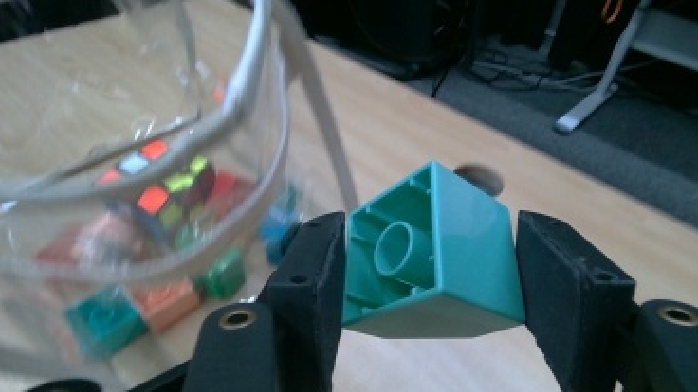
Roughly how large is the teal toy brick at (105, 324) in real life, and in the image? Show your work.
Physical size ≈ 3.7 cm
Edge pixels: (91, 296), (118, 347)
Apparent size = √((118 - 91)² + (347 - 296)²) = 58 px
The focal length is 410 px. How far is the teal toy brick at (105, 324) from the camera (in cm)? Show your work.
Distance from the camera = focal length · physical size / apparent size = 410 · 3.7 / 58 = 26.2 cm
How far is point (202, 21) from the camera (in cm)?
57.8
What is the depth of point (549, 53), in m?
2.01
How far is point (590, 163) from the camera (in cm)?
150.9
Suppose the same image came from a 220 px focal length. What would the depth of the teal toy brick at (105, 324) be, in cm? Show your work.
Distance from the camera = focal length · physical size / apparent size = 220 · 3.7 / 58 = 14.0 cm
